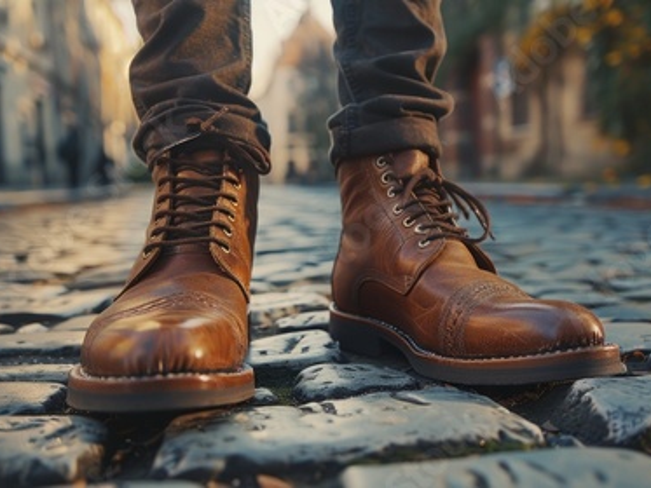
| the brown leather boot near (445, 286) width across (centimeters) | 12.7 |
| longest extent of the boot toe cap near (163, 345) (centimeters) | 10.2 |
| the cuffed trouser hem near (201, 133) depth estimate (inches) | 34.2 |
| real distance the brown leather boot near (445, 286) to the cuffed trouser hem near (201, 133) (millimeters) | 214 |
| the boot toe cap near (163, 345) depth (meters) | 0.724 |
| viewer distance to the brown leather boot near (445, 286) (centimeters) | 83.3 |
